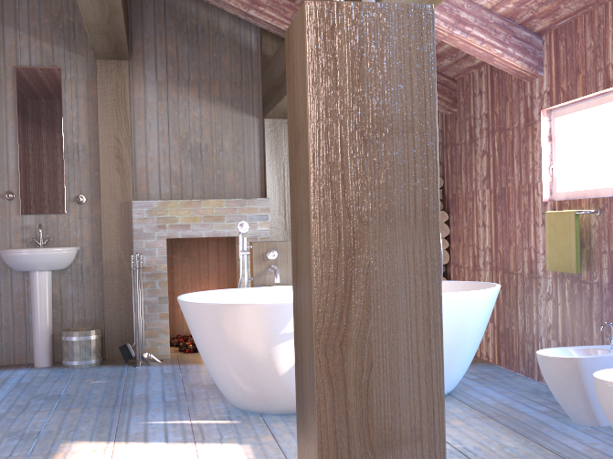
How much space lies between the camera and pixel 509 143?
18.3 ft

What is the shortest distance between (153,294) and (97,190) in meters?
0.99

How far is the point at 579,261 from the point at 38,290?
13.5 feet

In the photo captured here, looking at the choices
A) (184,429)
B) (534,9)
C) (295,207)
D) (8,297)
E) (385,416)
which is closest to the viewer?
(385,416)

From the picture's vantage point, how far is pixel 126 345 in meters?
6.40

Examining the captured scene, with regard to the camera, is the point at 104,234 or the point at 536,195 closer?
the point at 536,195

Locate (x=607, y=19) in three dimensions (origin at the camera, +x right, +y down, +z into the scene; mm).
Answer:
(1614, -1129, 4309)

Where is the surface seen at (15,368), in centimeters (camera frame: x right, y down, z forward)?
(-228, 109, 644)

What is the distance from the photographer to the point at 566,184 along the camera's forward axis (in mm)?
5135

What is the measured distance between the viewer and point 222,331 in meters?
4.37

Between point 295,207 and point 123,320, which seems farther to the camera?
point 123,320

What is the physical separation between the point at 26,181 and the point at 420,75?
18.5 feet

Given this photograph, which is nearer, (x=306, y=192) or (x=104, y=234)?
(x=306, y=192)

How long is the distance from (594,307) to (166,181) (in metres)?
3.75

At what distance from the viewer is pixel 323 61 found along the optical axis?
1532mm

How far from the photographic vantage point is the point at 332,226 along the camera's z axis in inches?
60.4

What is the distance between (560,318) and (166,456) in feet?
8.32

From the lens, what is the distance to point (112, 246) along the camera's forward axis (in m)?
6.69

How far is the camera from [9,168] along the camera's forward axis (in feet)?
21.8

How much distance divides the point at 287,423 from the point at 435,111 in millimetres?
3049

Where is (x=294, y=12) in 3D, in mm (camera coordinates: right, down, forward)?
(-91, -1698, 6346)

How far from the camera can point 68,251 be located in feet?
20.9

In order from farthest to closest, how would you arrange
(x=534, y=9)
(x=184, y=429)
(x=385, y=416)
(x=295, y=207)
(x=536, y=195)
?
(x=536, y=195)
(x=534, y=9)
(x=184, y=429)
(x=295, y=207)
(x=385, y=416)
